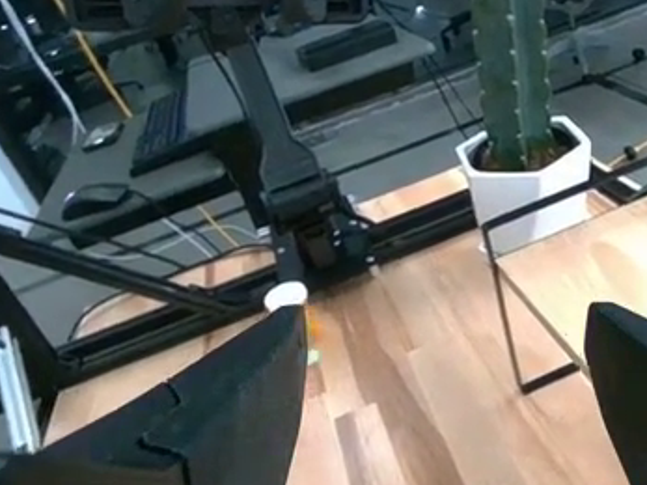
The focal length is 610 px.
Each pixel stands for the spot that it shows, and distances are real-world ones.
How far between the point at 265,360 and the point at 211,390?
1.1 cm

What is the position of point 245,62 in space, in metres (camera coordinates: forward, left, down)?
(0.718, 0.089, -0.211)

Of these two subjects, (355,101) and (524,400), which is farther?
(355,101)

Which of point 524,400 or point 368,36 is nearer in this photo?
point 524,400

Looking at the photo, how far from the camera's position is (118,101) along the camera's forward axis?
11.436 feet

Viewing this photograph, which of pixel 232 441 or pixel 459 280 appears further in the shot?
pixel 459 280

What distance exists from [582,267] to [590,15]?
3.526 m

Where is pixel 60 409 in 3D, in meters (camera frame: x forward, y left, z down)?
(0.752, 0.303, 0.194)

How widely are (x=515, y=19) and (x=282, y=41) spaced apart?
896 millimetres

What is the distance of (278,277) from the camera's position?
2.436 ft

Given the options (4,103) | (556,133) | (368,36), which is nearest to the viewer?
(556,133)

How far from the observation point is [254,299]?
0.784m

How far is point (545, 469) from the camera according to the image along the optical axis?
461 millimetres

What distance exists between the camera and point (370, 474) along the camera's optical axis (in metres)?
0.517

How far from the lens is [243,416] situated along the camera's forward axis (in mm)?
76

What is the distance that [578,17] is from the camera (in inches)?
130.77

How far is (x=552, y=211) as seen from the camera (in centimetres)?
59.9

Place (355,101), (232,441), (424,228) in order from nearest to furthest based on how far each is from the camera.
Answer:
(232,441)
(424,228)
(355,101)

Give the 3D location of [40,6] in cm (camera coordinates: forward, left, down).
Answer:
(346.0, 153.1, -128.8)

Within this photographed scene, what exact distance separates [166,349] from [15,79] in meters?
3.340

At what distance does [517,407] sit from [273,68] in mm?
892

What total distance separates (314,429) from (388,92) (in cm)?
67.4

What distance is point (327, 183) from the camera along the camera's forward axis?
2.366ft
